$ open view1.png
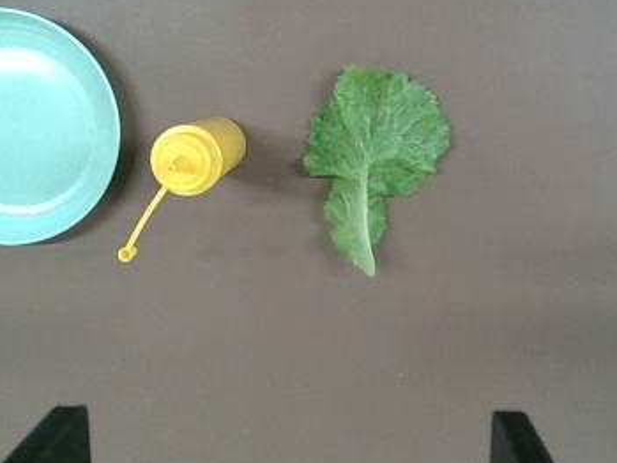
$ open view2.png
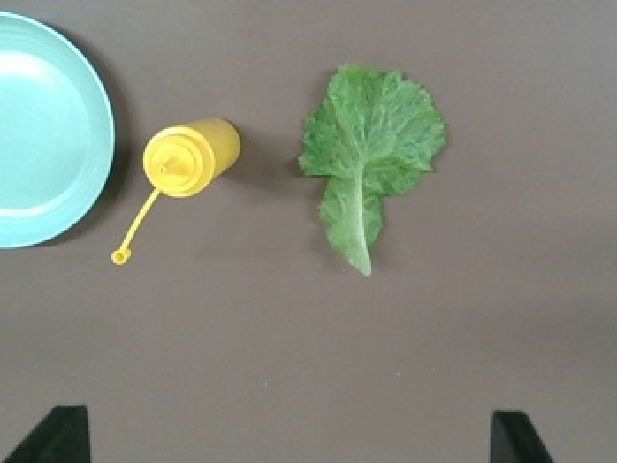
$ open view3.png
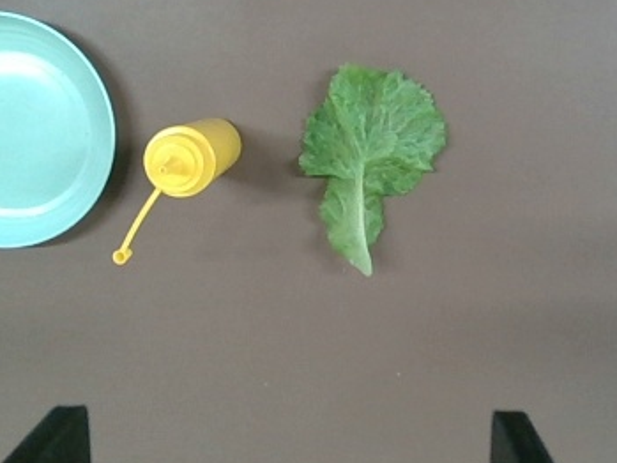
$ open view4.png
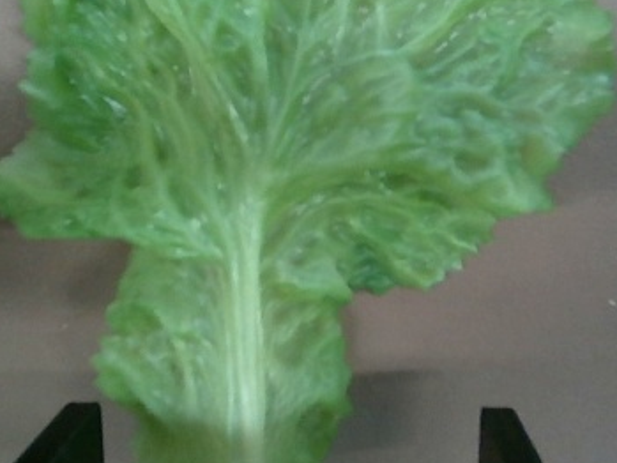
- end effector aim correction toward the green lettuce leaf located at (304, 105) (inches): 0.1 right, 3.0 up
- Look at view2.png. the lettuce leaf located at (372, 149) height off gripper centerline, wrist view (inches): 1.4 up
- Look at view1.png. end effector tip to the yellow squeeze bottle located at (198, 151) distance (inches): 11.9
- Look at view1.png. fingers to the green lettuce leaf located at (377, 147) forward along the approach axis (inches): 16.5
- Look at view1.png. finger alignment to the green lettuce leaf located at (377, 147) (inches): 1.7 right, 1.5 up
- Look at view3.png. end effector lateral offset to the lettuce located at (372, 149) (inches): 1.6 right
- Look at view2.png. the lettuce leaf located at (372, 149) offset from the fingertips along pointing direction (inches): 16.4
